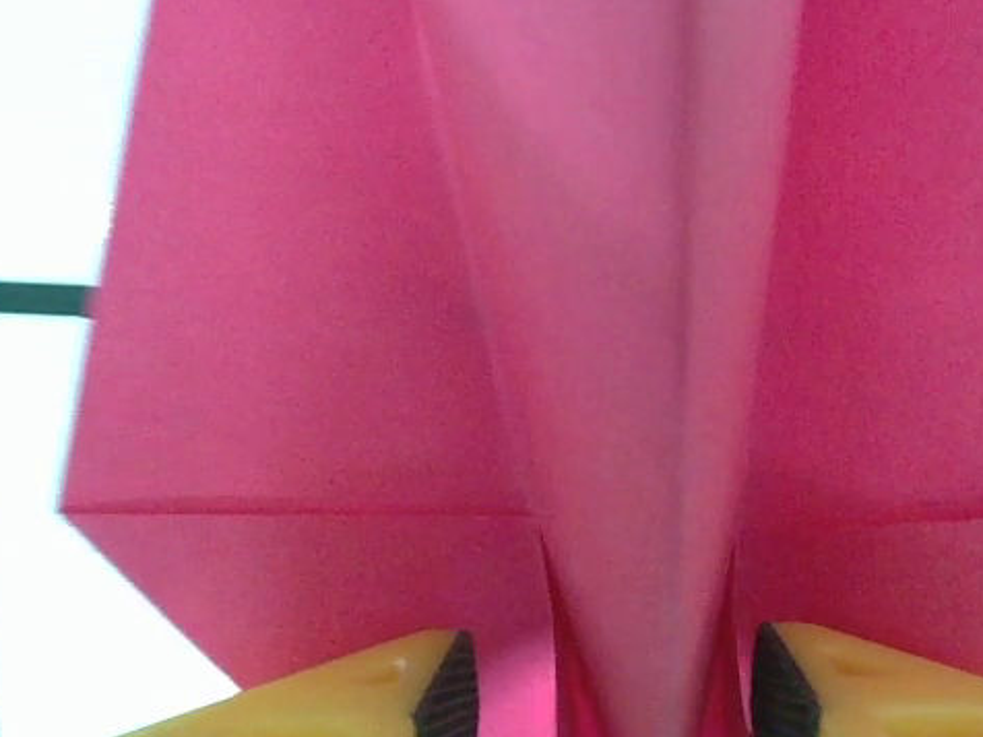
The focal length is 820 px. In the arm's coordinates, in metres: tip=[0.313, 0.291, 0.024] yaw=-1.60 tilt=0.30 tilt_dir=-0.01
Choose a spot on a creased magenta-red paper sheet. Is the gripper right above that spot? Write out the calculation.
Creased magenta-red paper sheet: at (641, 261)
Spot straight below the gripper: (614, 646)
Offset right in the image ≈ 0.004 m
Offset up in the image ≈ 0.045 m
Image right, in the arm's axes = (cos(yaw), sin(yaw)) = (cos(-1.60), sin(-1.60)) = (-0.029, -1.000)
Image up, in the arm's axes = (-sin(yaw), cos(yaw)) = (1.000, -0.029)
Move = offset right * image right + offset up * image up = 0.004 * (-0.029, -1.000) + 0.045 * (1.000, -0.029) = (0.045, -0.005) m
New position = tip + move = (0.313, 0.291) + (0.045, -0.005) = (0.358, 0.286) m
Distance to move = sqrt(0.045^2 + (-0.005)^2) = 0.045 m
Lined up (within 0.02 m)? 0.045 >= 0.02, so no
